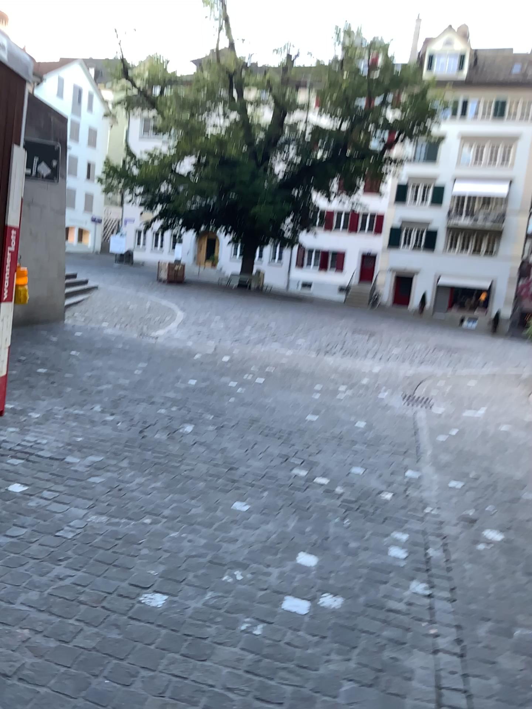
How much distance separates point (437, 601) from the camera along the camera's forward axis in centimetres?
264

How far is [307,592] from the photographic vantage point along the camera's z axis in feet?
8.32

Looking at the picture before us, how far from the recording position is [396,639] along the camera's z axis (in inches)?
90.3

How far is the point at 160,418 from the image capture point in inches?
184

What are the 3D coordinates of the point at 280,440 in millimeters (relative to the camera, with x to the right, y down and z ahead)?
(117, 741, 4672)

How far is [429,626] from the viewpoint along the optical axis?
243 cm

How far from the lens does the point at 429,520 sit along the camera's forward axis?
355 centimetres

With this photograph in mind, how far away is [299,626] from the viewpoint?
2279 millimetres

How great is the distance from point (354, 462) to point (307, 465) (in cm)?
44

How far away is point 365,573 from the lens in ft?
9.16

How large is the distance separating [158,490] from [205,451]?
79cm

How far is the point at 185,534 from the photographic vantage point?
2.89 meters

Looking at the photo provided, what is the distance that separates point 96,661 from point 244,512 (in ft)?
4.67

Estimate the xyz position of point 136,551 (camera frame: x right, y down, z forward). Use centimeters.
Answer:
(-58, 92, 265)

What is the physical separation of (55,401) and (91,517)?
2105 millimetres

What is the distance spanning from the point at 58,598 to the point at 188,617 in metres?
0.50

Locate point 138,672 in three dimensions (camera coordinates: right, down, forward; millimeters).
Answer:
(-399, 1030, 1865)
